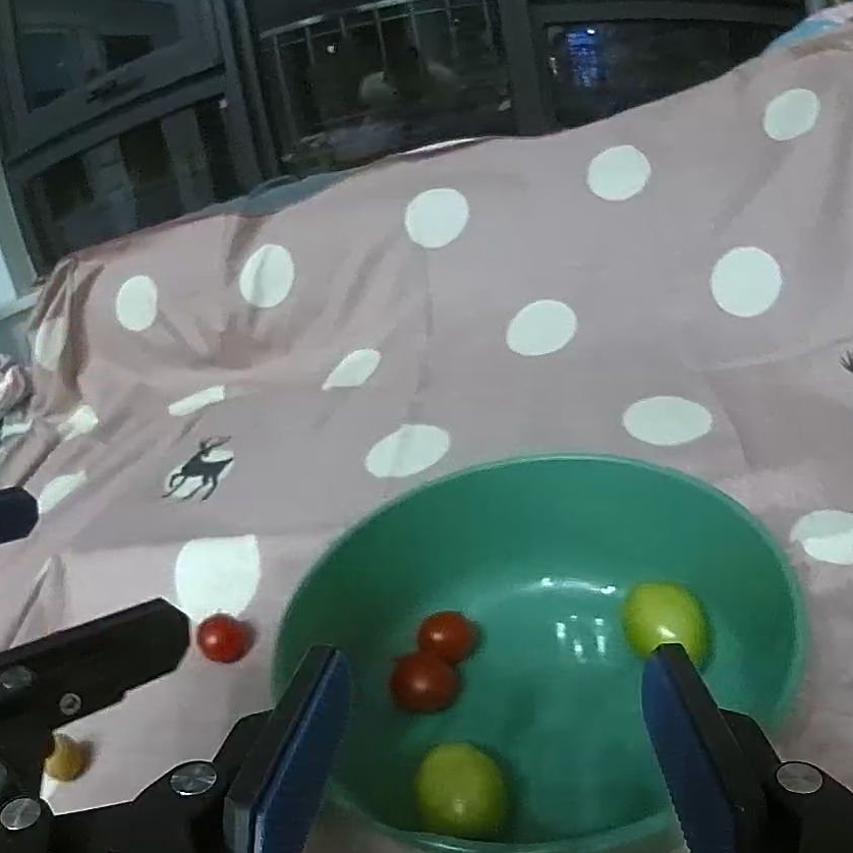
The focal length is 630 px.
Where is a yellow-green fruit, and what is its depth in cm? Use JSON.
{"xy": [659, 613], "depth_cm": 27.7}
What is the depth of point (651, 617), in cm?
27.8
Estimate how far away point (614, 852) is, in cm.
15.4
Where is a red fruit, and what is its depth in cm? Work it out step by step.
Pixel: (421, 681)
Edges: (392, 674), (457, 691)
Size in the image = √((457 - 392)² + (691 - 674)²) = 67 px
Physical size ≈ 3.2 cm
Depth = focal length · physical size / size in the image = 630 · 3.2 / 67 = 30.1 cm
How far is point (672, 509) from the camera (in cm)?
29.2
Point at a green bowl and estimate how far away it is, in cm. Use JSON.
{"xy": [534, 549], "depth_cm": 33.2}
